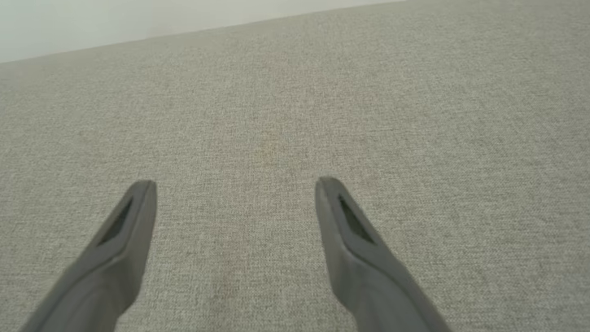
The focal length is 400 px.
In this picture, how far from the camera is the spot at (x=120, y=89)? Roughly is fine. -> 32 cm
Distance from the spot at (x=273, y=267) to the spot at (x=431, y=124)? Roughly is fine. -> 13 cm
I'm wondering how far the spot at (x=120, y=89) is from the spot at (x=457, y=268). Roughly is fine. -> 28 cm
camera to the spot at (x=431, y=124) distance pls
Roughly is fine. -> 24 cm
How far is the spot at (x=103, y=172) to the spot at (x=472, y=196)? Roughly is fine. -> 20 cm
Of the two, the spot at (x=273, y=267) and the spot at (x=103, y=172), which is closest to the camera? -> the spot at (x=273, y=267)
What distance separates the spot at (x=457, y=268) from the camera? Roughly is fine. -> 17 cm
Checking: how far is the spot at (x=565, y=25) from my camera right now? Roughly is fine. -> 33 cm
